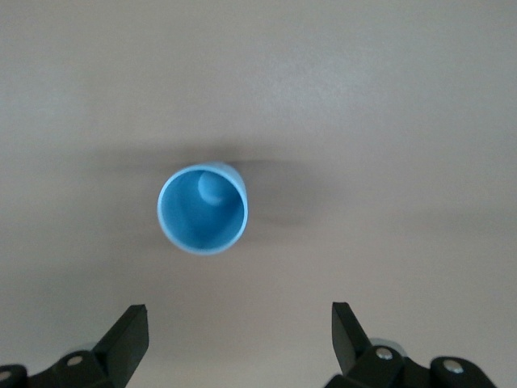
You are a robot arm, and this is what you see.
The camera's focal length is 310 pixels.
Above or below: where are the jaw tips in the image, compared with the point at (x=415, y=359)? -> Above
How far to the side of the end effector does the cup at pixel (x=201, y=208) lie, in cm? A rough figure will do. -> 6 cm left
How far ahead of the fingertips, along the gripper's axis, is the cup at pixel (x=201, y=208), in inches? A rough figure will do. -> About 8 in
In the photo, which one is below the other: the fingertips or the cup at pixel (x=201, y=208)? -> The fingertips
